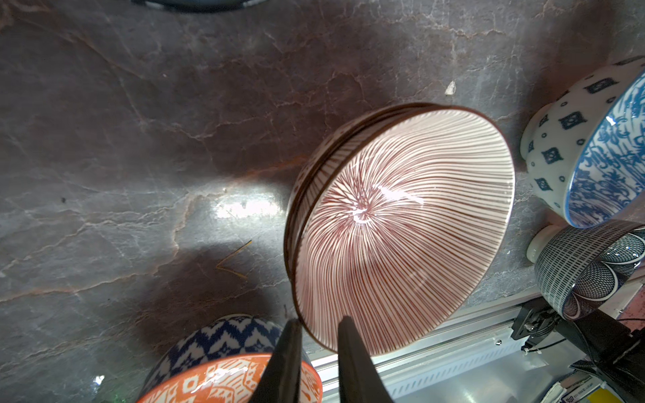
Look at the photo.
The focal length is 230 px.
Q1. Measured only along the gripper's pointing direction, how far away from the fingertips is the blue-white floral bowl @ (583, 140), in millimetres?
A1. 77

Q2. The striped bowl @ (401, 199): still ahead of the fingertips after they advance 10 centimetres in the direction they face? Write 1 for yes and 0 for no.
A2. 0

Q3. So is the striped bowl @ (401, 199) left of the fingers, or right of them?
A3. right

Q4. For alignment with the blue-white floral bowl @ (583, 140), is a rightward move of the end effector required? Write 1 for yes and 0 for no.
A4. 1

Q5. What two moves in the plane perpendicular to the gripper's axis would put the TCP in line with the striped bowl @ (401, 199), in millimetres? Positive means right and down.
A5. 50, -26

